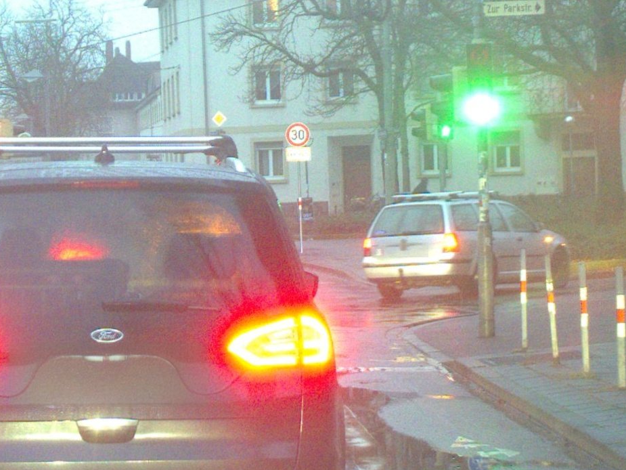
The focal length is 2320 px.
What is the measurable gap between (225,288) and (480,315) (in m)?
20.4

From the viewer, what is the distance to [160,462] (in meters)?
8.01

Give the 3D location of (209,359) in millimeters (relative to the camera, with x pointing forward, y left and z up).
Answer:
(8079, 361, -431)

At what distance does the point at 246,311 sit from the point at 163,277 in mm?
311

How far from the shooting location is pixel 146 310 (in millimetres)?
8087

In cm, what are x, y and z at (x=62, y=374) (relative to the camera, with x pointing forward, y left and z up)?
(803, 87, -48)

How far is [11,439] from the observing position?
7.96 meters

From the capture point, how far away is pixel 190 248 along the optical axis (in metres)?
8.19

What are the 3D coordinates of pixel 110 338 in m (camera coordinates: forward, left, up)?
(8.01, 0.70, -0.36)

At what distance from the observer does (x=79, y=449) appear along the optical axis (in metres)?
8.00

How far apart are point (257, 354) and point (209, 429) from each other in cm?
32

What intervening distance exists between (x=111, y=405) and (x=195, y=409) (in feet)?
0.96

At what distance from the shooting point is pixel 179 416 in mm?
8032

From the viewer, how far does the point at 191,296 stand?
26.6 ft

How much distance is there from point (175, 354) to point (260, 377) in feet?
1.01

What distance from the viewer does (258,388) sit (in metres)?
8.07

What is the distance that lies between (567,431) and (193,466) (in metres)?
7.79

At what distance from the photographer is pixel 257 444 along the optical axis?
8.07 metres
